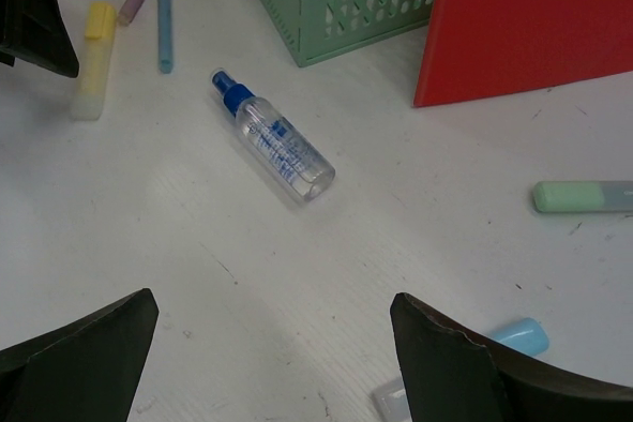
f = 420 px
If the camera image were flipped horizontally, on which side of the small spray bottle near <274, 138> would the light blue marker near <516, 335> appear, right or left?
left

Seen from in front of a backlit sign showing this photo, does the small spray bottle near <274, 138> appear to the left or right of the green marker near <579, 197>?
left

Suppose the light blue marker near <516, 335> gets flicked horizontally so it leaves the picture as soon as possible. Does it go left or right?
right

